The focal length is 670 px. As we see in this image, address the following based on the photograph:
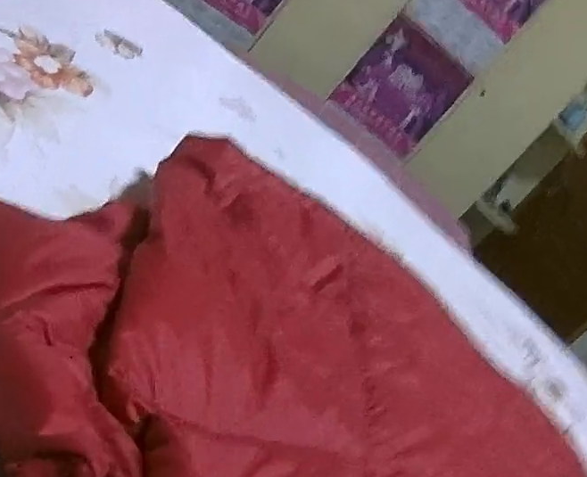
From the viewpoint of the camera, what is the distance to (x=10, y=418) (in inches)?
4.95

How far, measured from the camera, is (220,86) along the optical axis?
0.586 metres

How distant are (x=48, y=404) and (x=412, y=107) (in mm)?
2631

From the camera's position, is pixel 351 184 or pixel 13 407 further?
pixel 351 184

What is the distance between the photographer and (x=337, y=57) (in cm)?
258.4

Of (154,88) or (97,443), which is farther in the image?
(154,88)

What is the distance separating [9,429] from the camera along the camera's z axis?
0.124 metres

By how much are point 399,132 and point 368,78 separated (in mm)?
247

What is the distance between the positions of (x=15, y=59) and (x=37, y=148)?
0.094m

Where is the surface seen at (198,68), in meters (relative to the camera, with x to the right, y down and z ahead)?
(-0.079, -0.154, 0.584)

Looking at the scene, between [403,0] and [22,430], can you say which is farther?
[403,0]

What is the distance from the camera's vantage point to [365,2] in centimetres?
248.0

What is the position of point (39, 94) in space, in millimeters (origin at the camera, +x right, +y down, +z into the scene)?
(-132, -82, 338)

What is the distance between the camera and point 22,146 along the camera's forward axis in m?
0.288

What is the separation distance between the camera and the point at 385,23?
251.1cm

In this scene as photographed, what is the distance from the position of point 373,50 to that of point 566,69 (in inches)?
31.52

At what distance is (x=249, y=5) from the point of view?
2.516 m

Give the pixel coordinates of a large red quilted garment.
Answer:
(301, 374)
